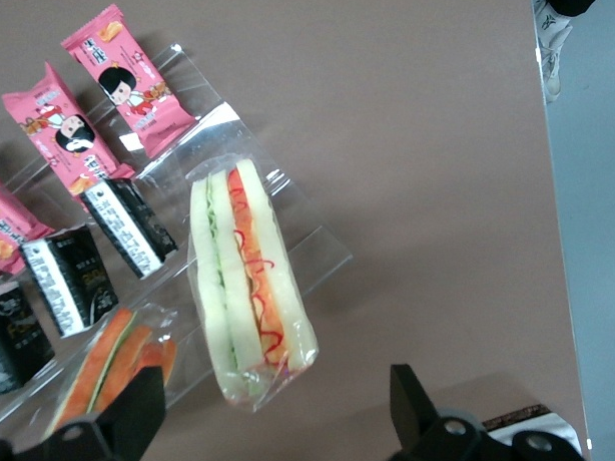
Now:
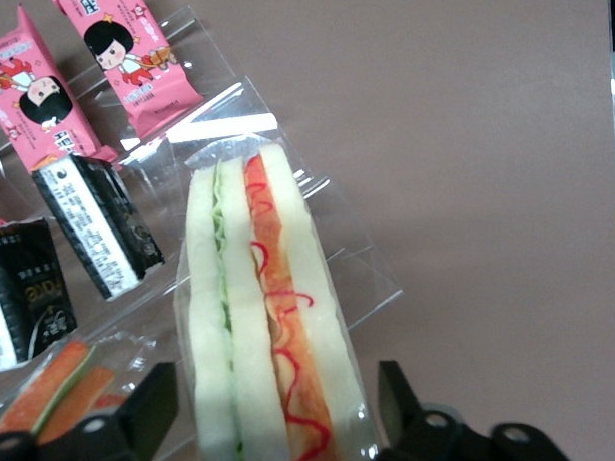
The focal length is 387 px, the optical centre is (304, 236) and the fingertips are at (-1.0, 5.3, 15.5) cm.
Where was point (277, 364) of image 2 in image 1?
[254, 304]
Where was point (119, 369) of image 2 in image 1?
[154, 326]
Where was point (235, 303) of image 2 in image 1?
[226, 269]
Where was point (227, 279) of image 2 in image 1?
[220, 255]
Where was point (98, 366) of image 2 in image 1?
[141, 324]
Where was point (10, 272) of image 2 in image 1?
[71, 265]
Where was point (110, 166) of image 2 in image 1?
[130, 182]
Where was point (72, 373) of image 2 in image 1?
[124, 329]
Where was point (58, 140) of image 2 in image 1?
[87, 163]
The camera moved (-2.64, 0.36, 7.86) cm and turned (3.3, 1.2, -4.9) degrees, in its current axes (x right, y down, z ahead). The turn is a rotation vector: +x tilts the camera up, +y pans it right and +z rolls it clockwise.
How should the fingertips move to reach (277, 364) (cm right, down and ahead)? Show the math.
In image 1: (254, 304)
Lens distortion: small
With the camera's turn undone = (254, 304) rotated by (-3.3, -1.2, 4.9) degrees = (238, 322)
Parallax in y = 322 - 364 = -42 px
Pixels from centre = 322 - 236 = 86 px
Depth = (focal length * move down - pixels from centre * move ahead) / parallax = (387 * 0.36 - 86 * 7.86) / (-42) = (139.32 - 675.96) / (-42) = -536.64 / (-42) = 12.8 cm
Right of the camera = (x - centre x) * depth / focal length = (277 - 304) * 12.8 / 387 = -0.9 cm
Down from the camera = (y - centre y) * depth / focal length = (364 - 236) * 12.8 / 387 = 4.2 cm
From the fingertips = (right, down, depth) - fingertips = (-0.9, 4.2, 12.8) - (-1.0, 5.3, 15.5) = (0.1, -1.1, -2.7) cm
Between the fingers? maybe
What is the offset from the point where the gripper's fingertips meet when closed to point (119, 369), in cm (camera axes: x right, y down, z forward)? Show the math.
In image 1: (154, 326)
Lens distortion: small
With the camera's turn undone = (154, 326) rotated by (-3.3, -1.2, 4.9) degrees = (134, 337)
Parallax in y = 337 - 369 = -32 px
Pixels from centre = 337 - 236 = 101 px
Depth = (focal length * move down - pixels from centre * move ahead) / parallax = (387 * 0.36 - 101 * 7.86) / (-32) = (139.32 - 793.86) / (-32) = -654.54 / (-32) = 20.5 cm
Right of the camera = (x - centre x) * depth / focal length = (119 - 304) * 20.5 / 387 = -9.8 cm
Down from the camera = (y - centre y) * depth / focal length = (369 - 236) * 20.5 / 387 = 7.0 cm
From the fingertips = (right, down, depth) - fingertips = (-9.8, 7.0, 20.5) - (-1.0, 5.3, 15.5) = (-8.8, 1.7, 5.0) cm
Between the fingers? no
